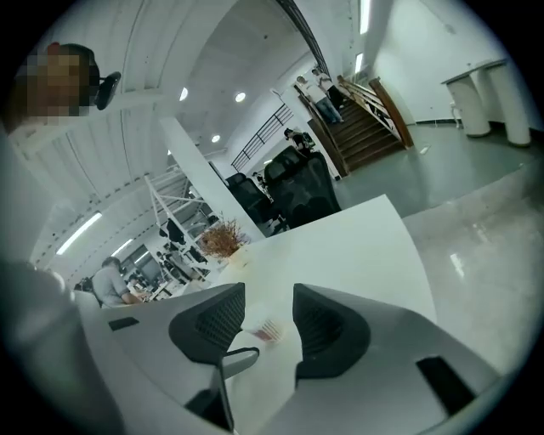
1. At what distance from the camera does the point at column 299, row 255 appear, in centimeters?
About 38.8 centimeters.
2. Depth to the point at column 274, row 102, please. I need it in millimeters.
About 4566 millimeters.
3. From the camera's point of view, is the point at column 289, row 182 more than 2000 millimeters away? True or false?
False.
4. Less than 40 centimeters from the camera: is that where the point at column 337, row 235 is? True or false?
True.
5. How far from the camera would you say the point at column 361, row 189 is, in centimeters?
About 143.0 centimeters.
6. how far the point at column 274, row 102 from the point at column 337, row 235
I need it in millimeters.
About 6779 millimeters.
